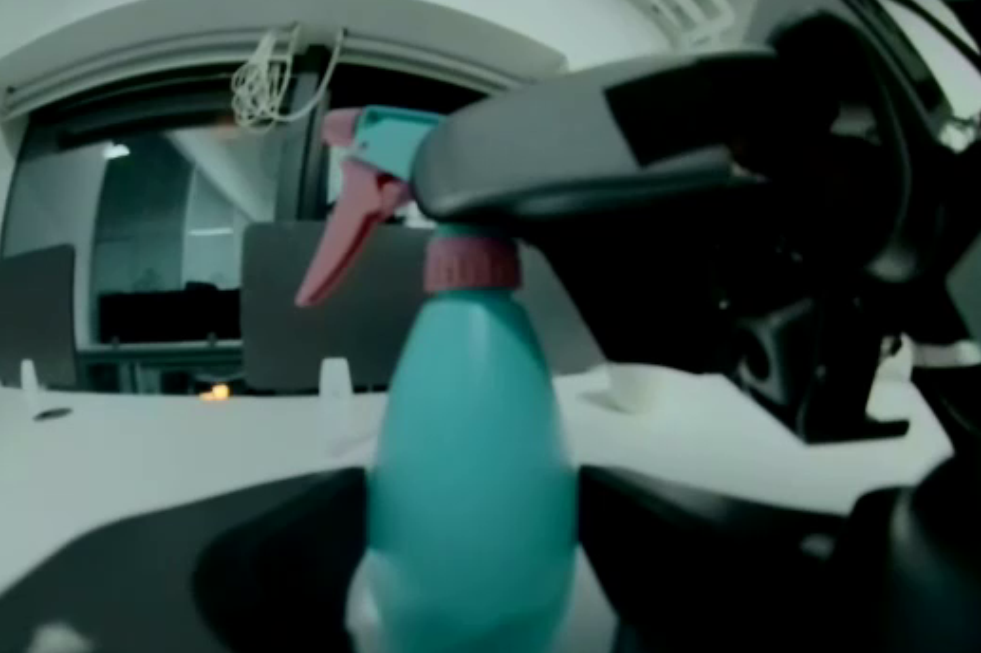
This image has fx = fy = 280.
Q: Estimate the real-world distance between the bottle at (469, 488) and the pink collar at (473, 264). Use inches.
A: Roughly 2.2 in in a straight line.
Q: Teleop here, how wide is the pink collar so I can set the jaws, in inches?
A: My estimate is 0.6 in.
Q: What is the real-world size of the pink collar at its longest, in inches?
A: Best guess, 1.1 in.
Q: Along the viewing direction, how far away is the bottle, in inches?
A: Roughly 1.9 in.
